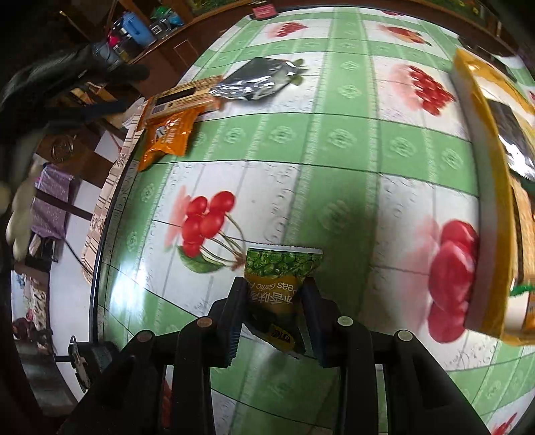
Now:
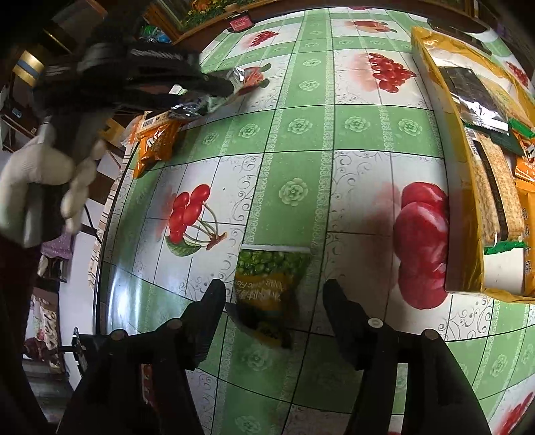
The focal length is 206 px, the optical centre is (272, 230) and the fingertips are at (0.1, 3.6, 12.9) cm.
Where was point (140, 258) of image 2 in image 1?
[146, 265]
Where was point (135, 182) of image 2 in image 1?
[140, 175]
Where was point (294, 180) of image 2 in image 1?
[337, 203]
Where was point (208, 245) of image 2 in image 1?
[233, 266]
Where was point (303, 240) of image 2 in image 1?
[344, 271]
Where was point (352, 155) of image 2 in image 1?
[397, 182]
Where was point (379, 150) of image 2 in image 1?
[423, 180]
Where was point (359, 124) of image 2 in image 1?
[405, 147]
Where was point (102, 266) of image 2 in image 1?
[100, 267]
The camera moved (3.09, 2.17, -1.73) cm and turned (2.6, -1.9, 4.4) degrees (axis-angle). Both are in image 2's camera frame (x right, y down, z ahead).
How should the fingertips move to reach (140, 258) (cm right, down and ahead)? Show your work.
In image 1: (146, 265)
Lens distortion: too large to triangulate
Depth ≈ 19.2 cm
Right of the camera ≈ -14.6 cm
Down from the camera ≈ 3.0 cm
From the fingertips = (right, down, depth) − fingertips = (-14.6, 3.0, 19.2) − (0.1, 3.6, 12.9) = (-14.7, -0.6, 6.3) cm
Between the fingers? no
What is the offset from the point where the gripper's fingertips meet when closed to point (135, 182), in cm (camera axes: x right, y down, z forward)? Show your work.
In image 1: (140, 175)
Lens distortion: too large to triangulate
Depth ≈ 23.5 cm
Right of the camera ≈ -19.0 cm
Down from the camera ≈ -6.7 cm
From the fingertips = (right, down, depth) − fingertips = (-19.0, -6.7, 23.5) − (0.1, 3.6, 12.9) = (-19.1, -10.3, 10.6) cm
Between the fingers? no
